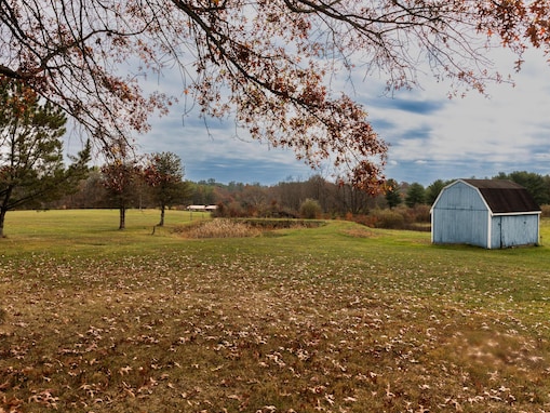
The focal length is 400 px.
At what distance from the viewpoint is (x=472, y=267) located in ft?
56.1

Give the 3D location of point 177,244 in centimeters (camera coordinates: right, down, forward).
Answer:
(-554, 219, 2273)

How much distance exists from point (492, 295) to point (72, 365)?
11.3 metres

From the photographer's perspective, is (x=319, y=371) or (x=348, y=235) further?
(x=348, y=235)

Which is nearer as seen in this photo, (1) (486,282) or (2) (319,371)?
(2) (319,371)

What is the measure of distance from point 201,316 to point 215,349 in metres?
1.85

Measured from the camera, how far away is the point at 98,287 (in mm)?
11223

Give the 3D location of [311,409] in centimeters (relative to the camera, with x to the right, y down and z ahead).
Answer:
(48, 264, 514)

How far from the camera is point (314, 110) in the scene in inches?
281

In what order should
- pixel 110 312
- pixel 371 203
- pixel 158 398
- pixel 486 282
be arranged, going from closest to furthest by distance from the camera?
pixel 158 398 → pixel 110 312 → pixel 486 282 → pixel 371 203

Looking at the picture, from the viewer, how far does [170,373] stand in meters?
5.86

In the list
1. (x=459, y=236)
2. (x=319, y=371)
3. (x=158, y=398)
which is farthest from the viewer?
(x=459, y=236)

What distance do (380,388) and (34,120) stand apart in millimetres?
25096

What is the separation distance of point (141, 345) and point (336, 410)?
3.50 metres

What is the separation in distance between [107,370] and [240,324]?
291cm

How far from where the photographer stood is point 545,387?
6028mm

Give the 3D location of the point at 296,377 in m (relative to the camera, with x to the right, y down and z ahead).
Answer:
(0.33, 2.60, 5.98)

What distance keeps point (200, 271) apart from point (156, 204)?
35147 mm

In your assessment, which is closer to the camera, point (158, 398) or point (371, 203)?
point (158, 398)

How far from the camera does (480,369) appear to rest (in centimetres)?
667

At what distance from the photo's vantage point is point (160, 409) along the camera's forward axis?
4939mm

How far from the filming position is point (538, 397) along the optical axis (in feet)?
18.7

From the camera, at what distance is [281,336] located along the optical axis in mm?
7611
